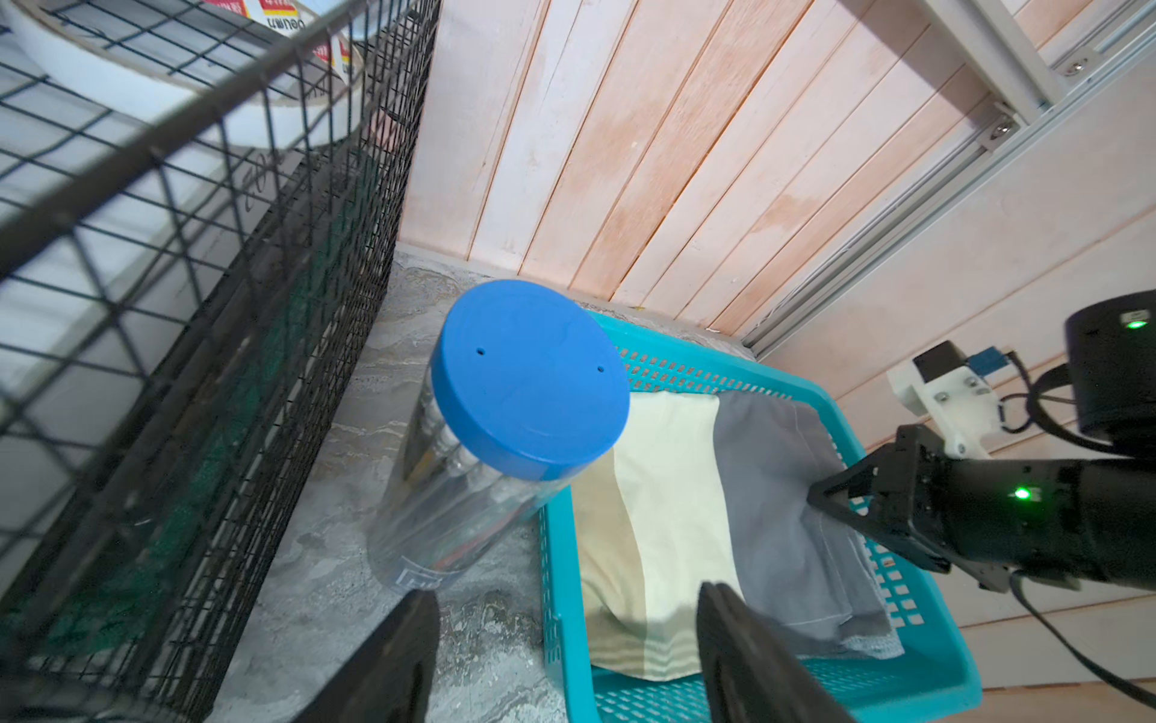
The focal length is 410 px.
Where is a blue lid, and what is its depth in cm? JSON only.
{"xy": [531, 387], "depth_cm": 12.8}
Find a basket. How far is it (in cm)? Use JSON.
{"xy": [921, 686], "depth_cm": 28.6}
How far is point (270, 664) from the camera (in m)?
0.211
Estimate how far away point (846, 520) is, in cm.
28.7
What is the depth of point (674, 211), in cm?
46.6
